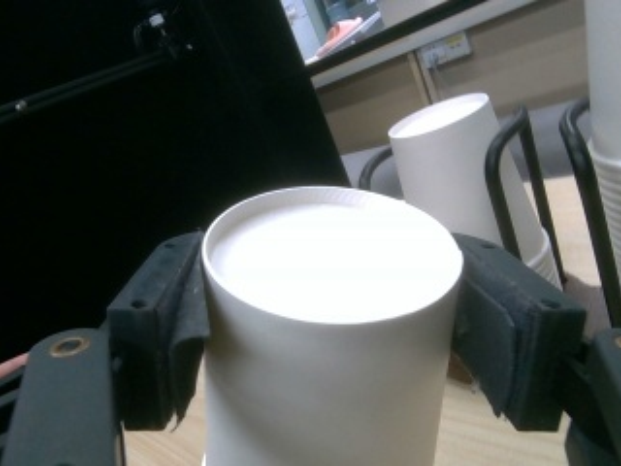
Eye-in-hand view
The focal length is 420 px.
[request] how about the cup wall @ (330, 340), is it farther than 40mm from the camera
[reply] yes
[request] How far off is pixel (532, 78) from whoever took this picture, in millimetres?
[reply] It's about 1360mm away.
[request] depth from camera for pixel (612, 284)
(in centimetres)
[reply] It's 18.9cm away.
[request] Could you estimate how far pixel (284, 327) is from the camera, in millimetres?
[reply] Depth: 72mm.
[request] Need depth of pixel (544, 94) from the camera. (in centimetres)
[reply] Looks like 136.5cm.
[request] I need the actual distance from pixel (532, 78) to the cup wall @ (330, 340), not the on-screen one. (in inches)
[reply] I'd say 60.9in.
